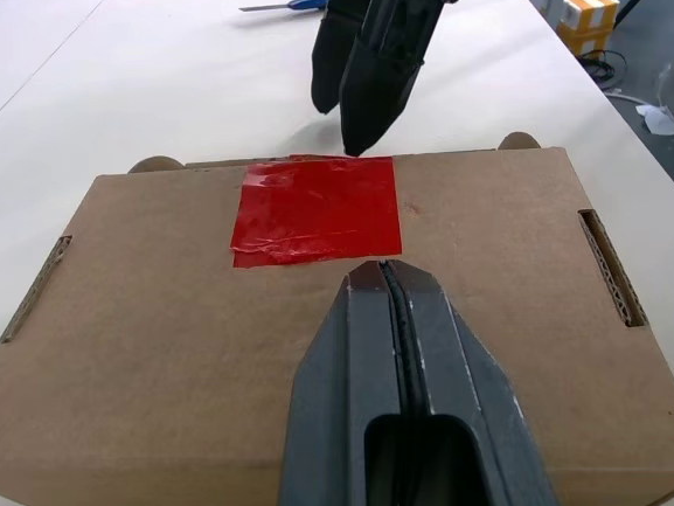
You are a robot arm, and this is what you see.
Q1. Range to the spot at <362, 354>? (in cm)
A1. 6.3

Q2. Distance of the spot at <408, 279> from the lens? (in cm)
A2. 8.2

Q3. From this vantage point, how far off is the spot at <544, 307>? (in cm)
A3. 10.0

